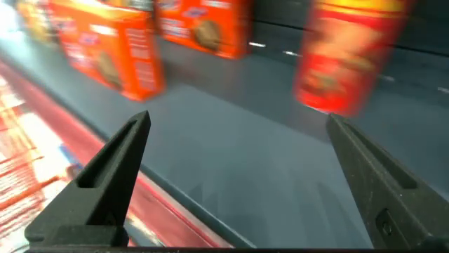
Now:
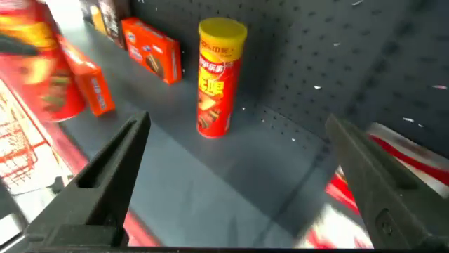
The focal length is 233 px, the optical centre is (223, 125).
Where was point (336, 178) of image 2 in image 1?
out of view
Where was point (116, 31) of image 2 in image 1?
[142, 7]
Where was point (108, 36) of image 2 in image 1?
hidden
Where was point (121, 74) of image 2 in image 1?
[162, 54]
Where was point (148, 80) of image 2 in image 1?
[201, 57]
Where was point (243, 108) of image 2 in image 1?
hidden
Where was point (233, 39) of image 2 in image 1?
out of view
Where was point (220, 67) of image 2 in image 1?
out of view
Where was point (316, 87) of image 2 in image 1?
out of view
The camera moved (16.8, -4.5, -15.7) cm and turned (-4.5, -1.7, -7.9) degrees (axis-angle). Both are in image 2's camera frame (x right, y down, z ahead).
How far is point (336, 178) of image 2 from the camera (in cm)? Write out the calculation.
In image 1: out of view, so can't triangulate
Depth ≈ 35.9 cm
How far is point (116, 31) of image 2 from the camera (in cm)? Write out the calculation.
In image 1: (142, 7)
Lens distortion: small
Without the rotation = (142, 7) rotated by (4.5, 1.7, 7.9) degrees = (165, -26)
Shift in y = -26 - 31 = -57 px
Pixels from centre = -26 - 125 = -151 px
Depth = (focal length · move down - pixels from centre · move ahead) / shift = (233 · (-4.5) - (-151) · (-15.7)) / (-57) = (-1048.5 - 2370.7) / (-57) = -3419.2 / (-57) = 60.0 cm
